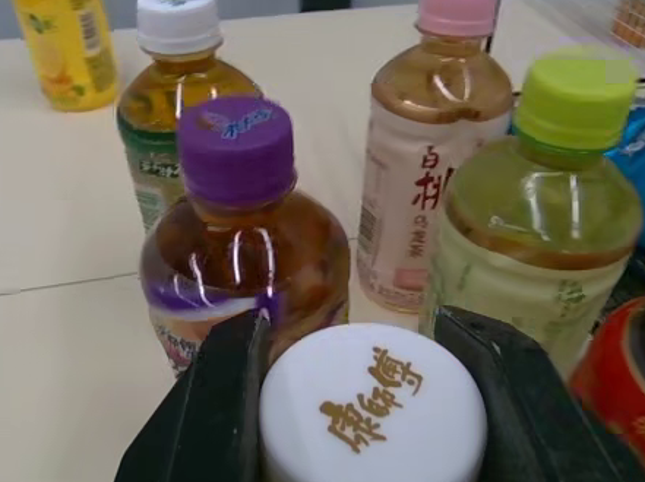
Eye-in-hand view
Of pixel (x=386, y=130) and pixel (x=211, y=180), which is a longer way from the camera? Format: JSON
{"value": "pixel (x=386, y=130)"}
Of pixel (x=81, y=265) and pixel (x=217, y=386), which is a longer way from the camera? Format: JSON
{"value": "pixel (x=81, y=265)"}
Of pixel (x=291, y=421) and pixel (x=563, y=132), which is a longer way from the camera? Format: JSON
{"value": "pixel (x=563, y=132)"}
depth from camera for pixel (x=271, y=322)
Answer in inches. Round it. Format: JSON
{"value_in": 6}
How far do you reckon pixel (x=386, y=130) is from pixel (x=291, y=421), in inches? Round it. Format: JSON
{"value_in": 7}
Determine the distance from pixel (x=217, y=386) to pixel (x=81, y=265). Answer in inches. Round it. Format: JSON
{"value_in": 11}
